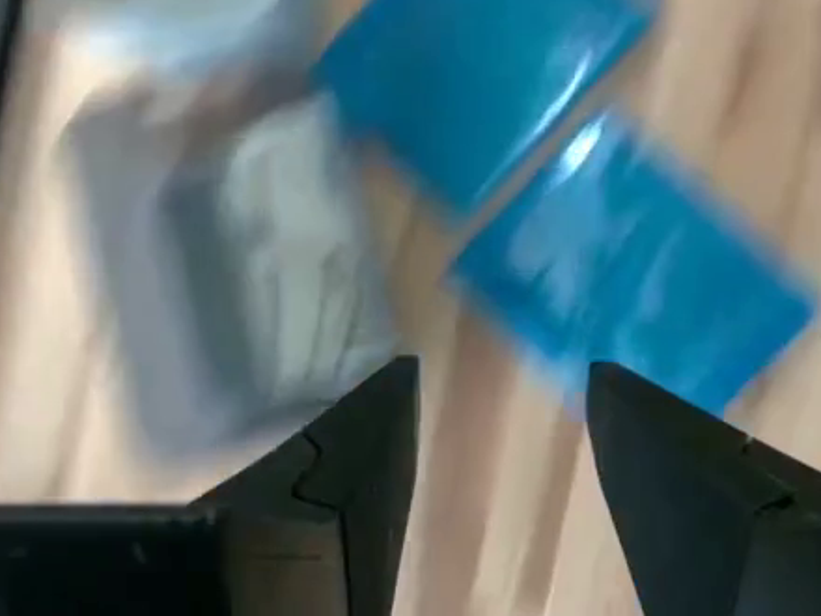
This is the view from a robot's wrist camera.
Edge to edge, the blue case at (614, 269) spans 174 millimeters.
